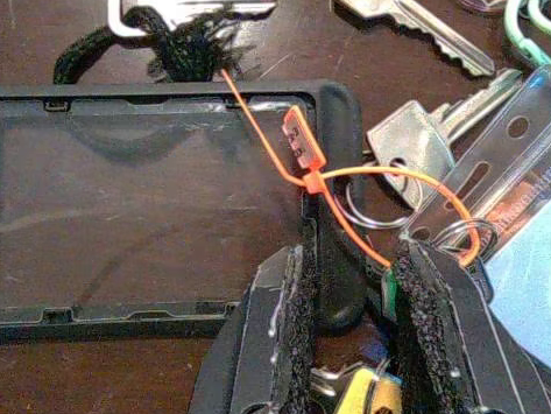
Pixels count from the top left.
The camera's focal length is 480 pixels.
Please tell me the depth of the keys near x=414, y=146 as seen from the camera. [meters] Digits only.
0.134

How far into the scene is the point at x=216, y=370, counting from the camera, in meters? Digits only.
0.073

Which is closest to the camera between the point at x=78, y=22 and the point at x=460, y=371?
point at x=460, y=371

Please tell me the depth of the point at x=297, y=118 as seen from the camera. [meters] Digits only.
0.124

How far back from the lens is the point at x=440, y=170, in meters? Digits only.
0.131

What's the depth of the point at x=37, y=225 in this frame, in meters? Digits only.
0.129

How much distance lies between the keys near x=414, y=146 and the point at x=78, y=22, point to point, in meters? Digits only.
0.105

